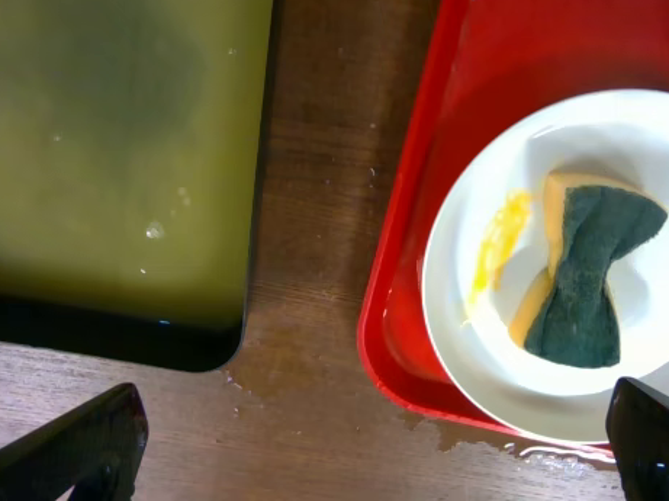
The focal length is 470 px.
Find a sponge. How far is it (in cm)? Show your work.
Position in the image: (602, 218)
Edge pixels: (584, 366), (608, 179)
Size in the image = √((608 - 584)² + (366 - 179)²) = 189 px
Real size ≈ 9.2 cm
Depth = focal length × real size / size in the image = 470 × 9.2 / 189 = 22.9 cm
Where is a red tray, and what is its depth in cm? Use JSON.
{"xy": [542, 41], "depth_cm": 23.1}
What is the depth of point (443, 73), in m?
0.233
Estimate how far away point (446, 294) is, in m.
0.256
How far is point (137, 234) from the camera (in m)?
0.254
